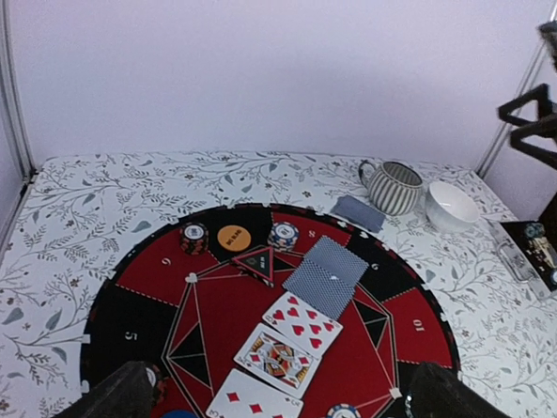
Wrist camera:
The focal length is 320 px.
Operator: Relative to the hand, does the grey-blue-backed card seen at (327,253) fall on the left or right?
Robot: Confirmed: right.
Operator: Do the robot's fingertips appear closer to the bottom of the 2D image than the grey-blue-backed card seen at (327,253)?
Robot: Yes.
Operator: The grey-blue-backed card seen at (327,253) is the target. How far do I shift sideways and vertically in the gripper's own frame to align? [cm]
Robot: It's 7 centimeters to the right and 16 centimeters down.
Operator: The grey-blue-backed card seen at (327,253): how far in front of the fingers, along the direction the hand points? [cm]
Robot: That'd be 34 centimeters.
